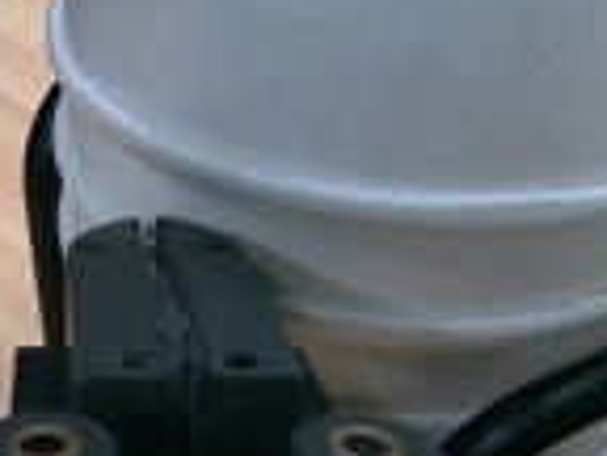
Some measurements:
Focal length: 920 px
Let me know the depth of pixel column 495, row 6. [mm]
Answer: 86
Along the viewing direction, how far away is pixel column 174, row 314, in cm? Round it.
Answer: 8
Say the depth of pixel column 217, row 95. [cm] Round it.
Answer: 8
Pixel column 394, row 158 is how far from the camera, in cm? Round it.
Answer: 8
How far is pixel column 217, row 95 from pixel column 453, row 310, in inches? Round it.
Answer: 1
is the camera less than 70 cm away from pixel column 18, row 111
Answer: yes
